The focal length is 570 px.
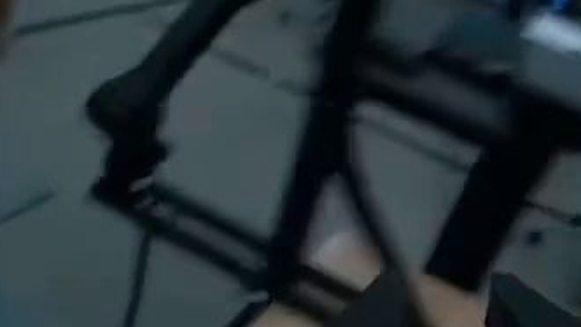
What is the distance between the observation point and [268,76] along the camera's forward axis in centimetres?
312.8

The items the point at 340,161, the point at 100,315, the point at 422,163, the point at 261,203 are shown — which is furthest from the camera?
the point at 422,163

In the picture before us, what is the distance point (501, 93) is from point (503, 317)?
0.920 m

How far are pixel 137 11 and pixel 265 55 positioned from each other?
2.264 feet

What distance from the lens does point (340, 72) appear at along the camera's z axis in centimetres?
50.1

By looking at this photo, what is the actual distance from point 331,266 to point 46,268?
115.5 centimetres

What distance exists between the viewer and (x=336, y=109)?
52.8 centimetres

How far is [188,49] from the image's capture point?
2.606 ft

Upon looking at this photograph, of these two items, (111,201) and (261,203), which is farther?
(261,203)

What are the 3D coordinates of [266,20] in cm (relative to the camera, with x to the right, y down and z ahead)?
(-13.2, -91.2, 376.8)

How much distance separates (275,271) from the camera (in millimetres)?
660

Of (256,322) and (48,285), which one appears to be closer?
(256,322)

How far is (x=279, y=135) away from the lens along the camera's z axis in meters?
2.634

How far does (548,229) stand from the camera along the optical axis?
236.0 centimetres

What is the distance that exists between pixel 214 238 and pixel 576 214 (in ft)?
7.080

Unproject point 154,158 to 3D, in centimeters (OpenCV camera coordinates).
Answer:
(-17.4, -0.5, 78.7)

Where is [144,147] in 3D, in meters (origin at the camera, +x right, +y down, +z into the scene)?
(-0.182, -0.019, 0.769)

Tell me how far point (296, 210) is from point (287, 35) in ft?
10.264

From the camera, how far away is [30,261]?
5.487ft

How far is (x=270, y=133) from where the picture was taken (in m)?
2.622

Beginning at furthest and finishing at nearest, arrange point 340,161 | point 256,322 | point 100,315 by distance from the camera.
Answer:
point 100,315 → point 256,322 → point 340,161

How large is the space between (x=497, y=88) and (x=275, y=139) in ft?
5.604
